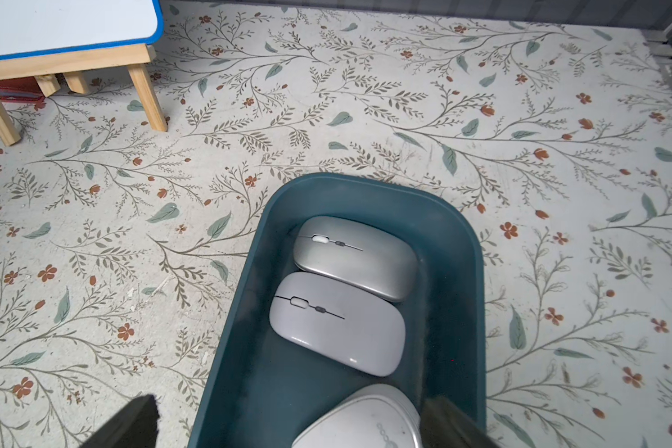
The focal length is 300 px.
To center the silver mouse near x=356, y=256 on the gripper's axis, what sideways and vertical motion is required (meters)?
Shift 0.052m right and 0.040m down.
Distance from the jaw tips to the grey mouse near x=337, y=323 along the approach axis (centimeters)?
Roughly 12.3cm ahead of the tips.
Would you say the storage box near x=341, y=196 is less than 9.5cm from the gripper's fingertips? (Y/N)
N
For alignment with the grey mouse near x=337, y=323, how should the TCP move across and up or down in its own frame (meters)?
The gripper should go 0.033m right and 0.072m down.
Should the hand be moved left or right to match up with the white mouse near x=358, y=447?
Right, that's it.
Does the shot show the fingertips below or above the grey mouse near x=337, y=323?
In the shot, the fingertips are below the grey mouse near x=337, y=323.
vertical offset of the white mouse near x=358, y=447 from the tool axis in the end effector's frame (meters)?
The gripper should go 0.112m down.
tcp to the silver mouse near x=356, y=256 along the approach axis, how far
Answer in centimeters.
About 16.6cm, forward only.
